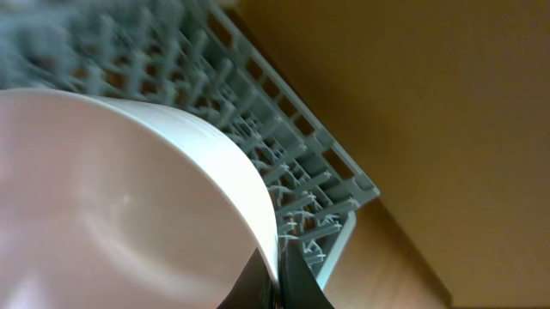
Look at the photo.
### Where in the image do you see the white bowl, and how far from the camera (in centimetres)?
(129,197), 14.1 centimeters

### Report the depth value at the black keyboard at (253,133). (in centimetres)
black keyboard not visible

